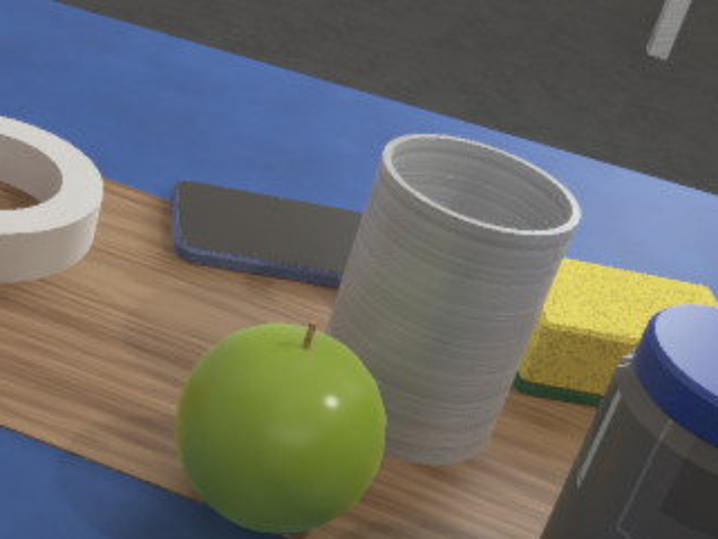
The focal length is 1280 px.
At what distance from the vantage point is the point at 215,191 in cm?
62.9

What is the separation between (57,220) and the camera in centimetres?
52.9

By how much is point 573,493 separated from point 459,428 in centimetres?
8.5

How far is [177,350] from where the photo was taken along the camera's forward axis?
51.6cm

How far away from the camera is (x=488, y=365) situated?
48.1cm

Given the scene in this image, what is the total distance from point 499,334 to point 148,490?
13.9 cm

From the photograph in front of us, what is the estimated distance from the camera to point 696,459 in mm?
374

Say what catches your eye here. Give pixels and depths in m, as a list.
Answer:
- jar (687, 504): 0.379 m
- mug (450, 287): 0.459 m

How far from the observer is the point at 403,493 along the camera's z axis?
0.479 meters

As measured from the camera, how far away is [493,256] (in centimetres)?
45.3

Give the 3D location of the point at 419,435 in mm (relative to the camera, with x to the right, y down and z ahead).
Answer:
(23, 63, 490)

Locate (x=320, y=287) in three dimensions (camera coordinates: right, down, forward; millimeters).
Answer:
(-18, 8, 593)

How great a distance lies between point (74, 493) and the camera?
1.407 ft
